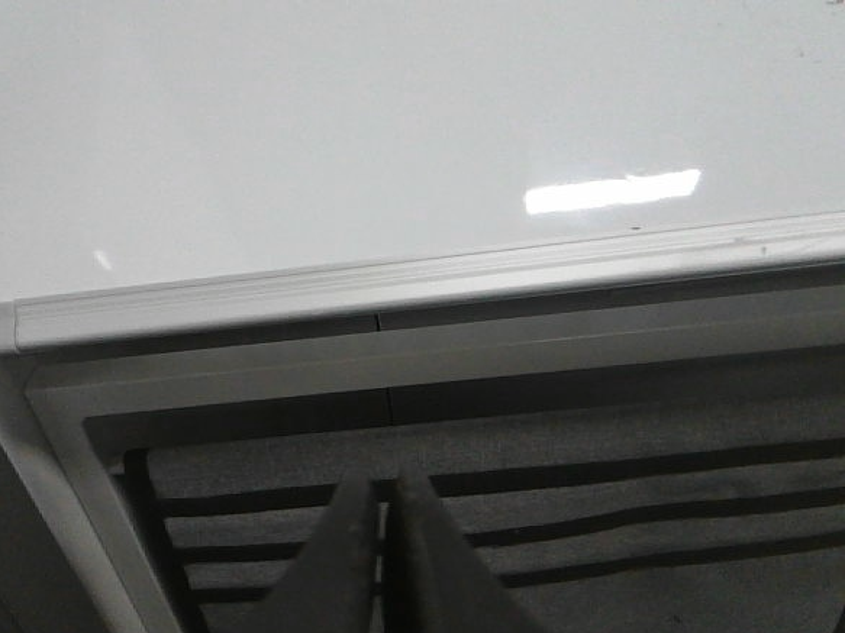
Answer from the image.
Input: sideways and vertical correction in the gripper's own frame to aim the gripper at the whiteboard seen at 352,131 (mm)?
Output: left: 8 mm and up: 44 mm
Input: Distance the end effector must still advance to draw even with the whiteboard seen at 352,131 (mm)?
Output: 177 mm
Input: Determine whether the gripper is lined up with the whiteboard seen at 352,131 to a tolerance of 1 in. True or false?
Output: false
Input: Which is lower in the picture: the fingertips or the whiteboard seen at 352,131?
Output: the fingertips
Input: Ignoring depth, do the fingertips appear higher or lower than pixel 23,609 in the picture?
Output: higher
